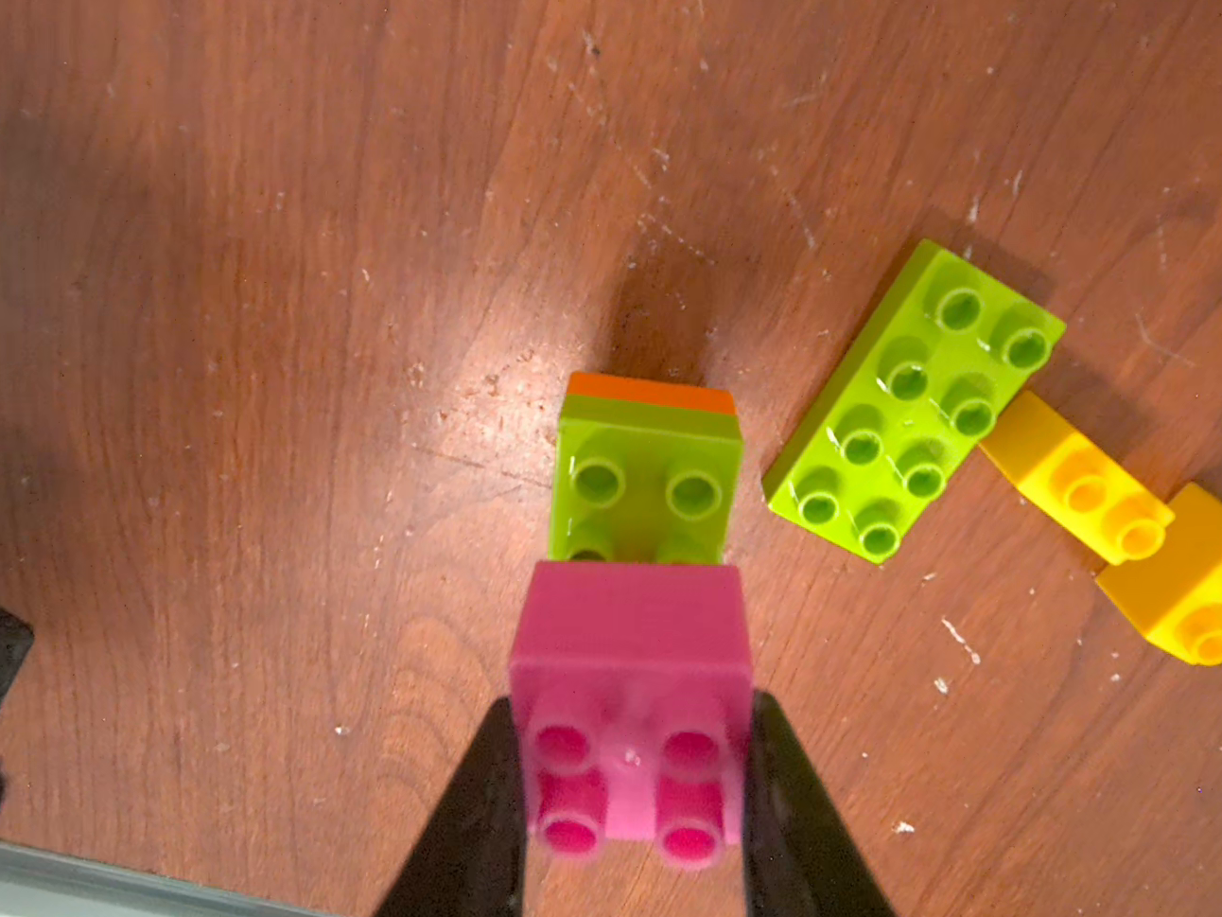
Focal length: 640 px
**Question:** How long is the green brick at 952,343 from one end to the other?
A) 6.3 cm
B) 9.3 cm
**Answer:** A) 6.3 cm

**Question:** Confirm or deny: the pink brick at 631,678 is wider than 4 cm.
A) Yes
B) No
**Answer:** B) No

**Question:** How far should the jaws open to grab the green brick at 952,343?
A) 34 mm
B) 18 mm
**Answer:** A) 34 mm

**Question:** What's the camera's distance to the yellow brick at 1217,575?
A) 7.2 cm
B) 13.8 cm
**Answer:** B) 13.8 cm

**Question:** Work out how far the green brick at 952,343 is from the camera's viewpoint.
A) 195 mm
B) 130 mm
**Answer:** B) 130 mm

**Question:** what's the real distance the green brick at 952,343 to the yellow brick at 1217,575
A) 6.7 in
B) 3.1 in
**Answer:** B) 3.1 in

